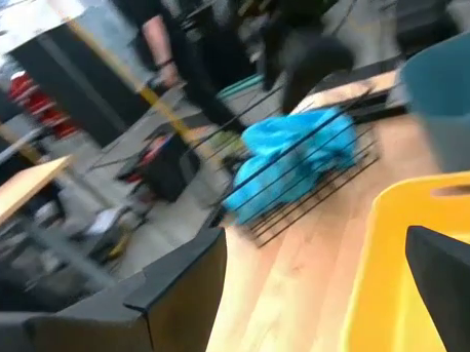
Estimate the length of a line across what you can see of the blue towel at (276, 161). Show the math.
True size ≈ 21.5 cm
Edge pixels: (234, 180), (353, 128)
Apparent size = √((353 - 234)² + (180 - 128)²) = 130 px
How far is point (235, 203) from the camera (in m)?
0.529
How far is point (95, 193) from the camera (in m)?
2.978
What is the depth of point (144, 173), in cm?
271.5
